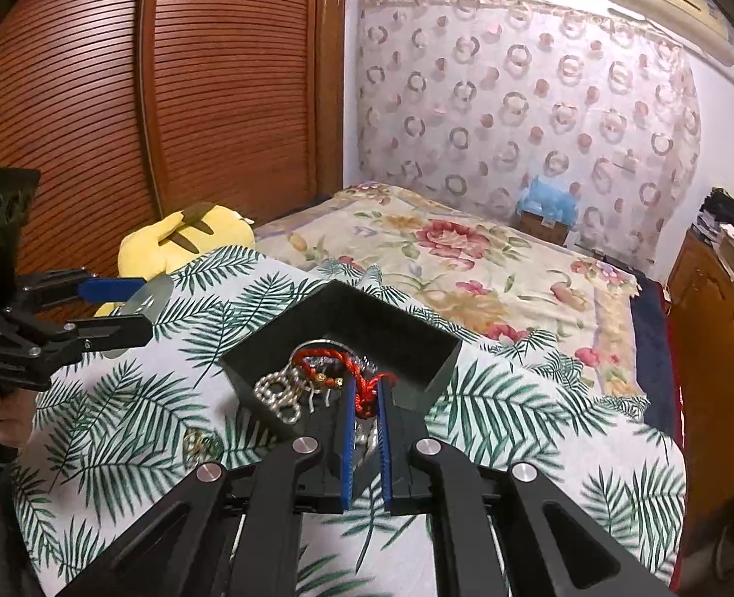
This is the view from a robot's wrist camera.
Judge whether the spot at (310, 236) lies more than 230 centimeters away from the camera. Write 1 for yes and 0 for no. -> 0
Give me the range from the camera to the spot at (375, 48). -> I'd say 162.9 centimeters.
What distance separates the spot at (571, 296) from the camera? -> 84.5 centimeters or so.
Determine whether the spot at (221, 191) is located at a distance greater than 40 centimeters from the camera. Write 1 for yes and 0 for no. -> 1
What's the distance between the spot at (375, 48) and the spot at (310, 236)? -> About 167.4 centimeters, straight-line.
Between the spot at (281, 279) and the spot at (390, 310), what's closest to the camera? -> That would be the spot at (390, 310).
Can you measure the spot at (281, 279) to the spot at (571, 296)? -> About 90.0 centimeters, straight-line.
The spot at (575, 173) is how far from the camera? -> Its depth is about 144.6 centimeters.
